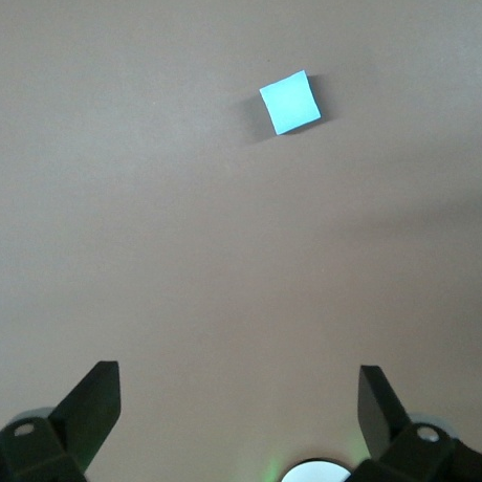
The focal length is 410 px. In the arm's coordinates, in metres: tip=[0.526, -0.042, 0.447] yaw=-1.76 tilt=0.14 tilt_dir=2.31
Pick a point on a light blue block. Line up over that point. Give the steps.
Light blue block: pixel (288, 96)
Where the gripper would land: (284, 215)
Gap right in the image ≈ 0.010 m
Gap up in the image ≈ 0.161 m
Image right, in the arm's axes = (cos(yaw), sin(yaw)) = (cos(-1.76), sin(-1.76)) = (-0.188, -0.982)
Image up, in the arm's axes = (-sin(yaw), cos(yaw)) = (0.982, -0.188)
Move = gap right · image right + gap up · image up = 0.010 · (-0.188, -0.982) + 0.161 · (0.982, -0.188) = (0.156, -0.040) m
Goal = tip + move = (0.526, -0.042) + (0.156, -0.040) = (0.682, -0.082) m
Length of the move = √(0.156² + (-0.040)²) = 0.161 m
Lined up to begin with (within 0.02 m)? 0.161 ≥ 0.02, so no
